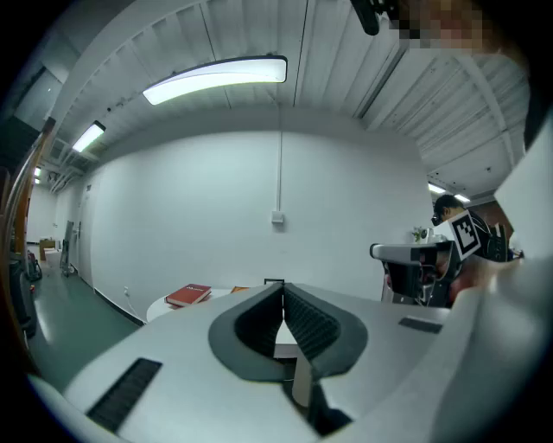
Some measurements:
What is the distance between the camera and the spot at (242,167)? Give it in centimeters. approx. 105.2cm
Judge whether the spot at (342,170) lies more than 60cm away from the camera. yes
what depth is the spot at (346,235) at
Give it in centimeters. approx. 99.3cm
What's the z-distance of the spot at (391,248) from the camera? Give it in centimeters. approx. 14.9cm
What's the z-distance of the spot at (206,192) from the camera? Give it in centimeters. approx. 102.5cm
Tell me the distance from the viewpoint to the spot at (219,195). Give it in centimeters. approx. 102.4cm
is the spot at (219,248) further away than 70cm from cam yes
